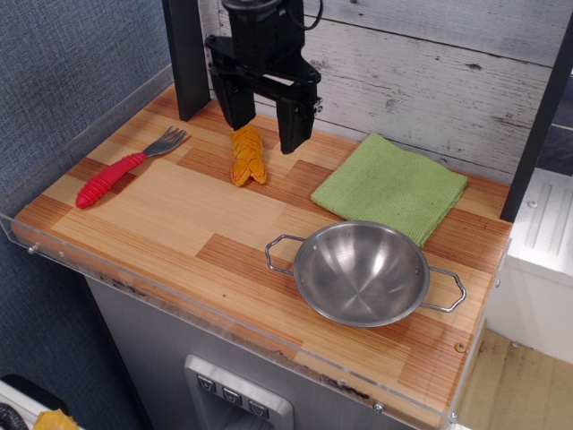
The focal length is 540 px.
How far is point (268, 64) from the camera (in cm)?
36.6
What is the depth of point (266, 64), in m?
0.364
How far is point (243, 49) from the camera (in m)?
0.366
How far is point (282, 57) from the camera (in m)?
0.372
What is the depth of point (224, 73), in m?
0.398
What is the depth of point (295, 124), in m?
0.374
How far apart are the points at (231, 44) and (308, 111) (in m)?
0.079
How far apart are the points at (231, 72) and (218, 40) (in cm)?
2.4
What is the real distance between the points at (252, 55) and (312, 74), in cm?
4.3
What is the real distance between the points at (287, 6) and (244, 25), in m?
0.032
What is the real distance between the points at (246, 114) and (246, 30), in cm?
9.1
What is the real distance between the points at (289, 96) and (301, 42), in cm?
4.7
